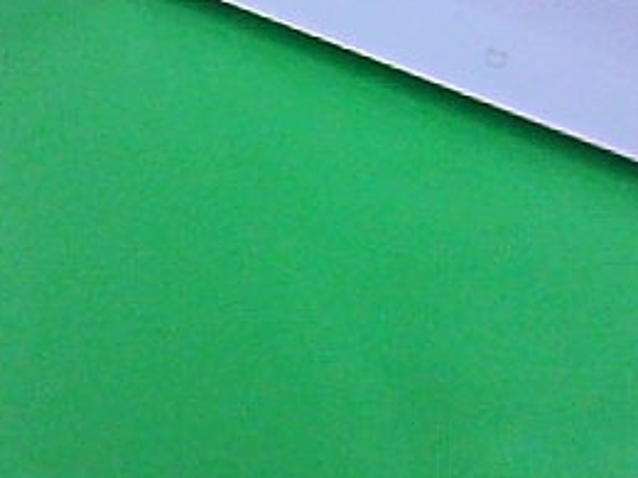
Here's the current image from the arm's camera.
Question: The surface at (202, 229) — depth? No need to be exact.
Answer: I'd say 46cm.

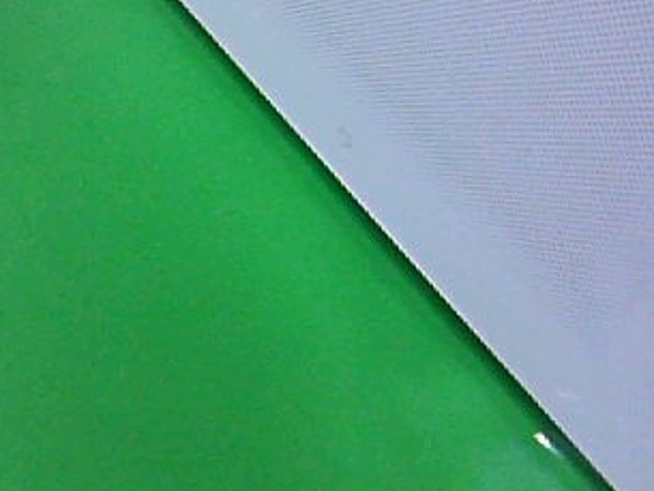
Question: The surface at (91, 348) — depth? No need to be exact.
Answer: I'd say 38cm.

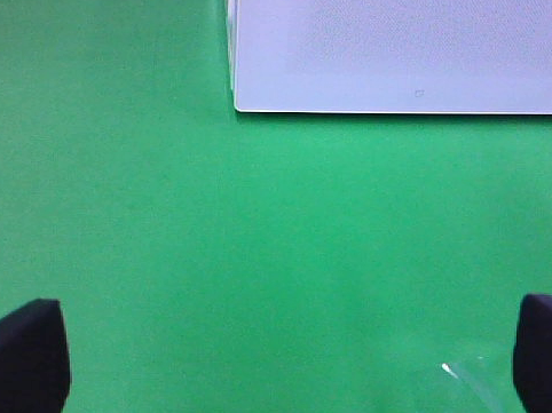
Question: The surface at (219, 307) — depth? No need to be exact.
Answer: I'd say 41cm.

